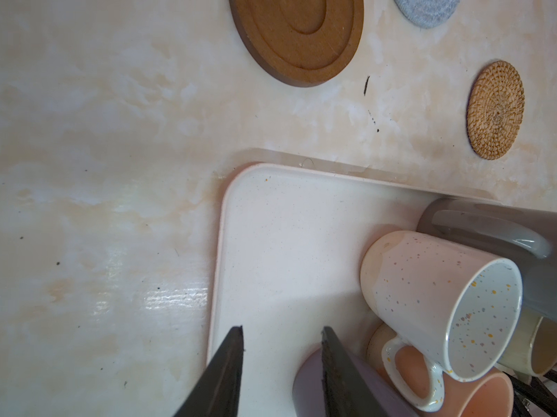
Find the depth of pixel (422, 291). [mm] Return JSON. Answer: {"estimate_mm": 171}
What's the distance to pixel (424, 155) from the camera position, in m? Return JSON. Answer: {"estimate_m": 0.255}
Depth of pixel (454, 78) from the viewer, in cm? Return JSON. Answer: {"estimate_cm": 25.3}
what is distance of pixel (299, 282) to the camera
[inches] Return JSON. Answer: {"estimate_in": 8.5}
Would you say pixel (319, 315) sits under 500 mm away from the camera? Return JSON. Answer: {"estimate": true}
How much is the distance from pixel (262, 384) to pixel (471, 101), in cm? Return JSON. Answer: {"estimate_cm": 36.0}
